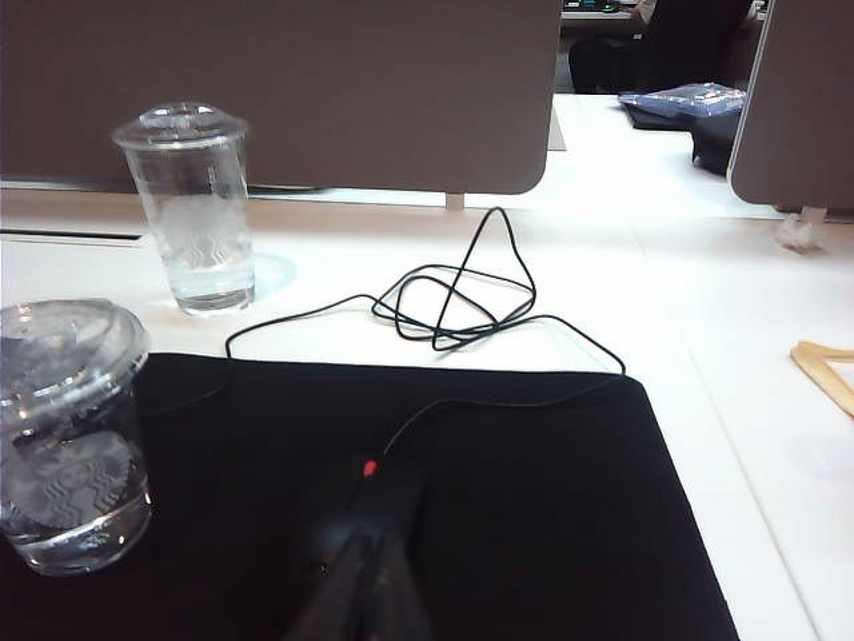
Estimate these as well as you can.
In image terms, is the taller cup @ (182, 147) left of the end effector? Answer yes or no. Yes
What's the distance from my viewpoint to the taller cup @ (182, 147) (centimeters)? 42.1 cm
